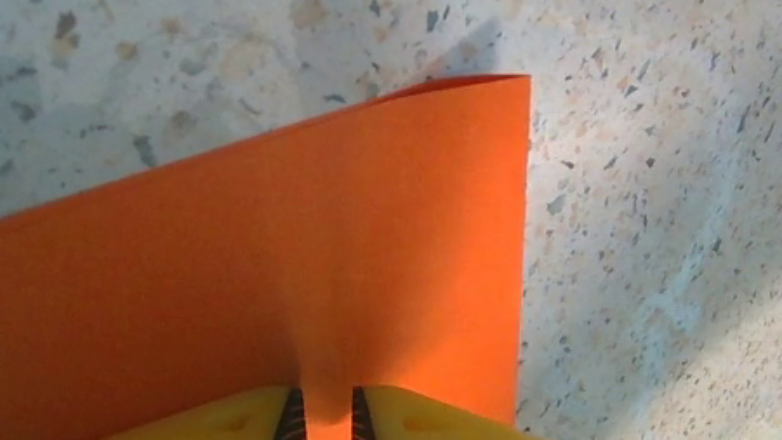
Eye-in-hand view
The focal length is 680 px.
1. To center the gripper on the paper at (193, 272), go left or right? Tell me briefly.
For the paper at (193, 272), it's left.
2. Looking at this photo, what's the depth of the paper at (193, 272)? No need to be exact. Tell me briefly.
3 inches or so.
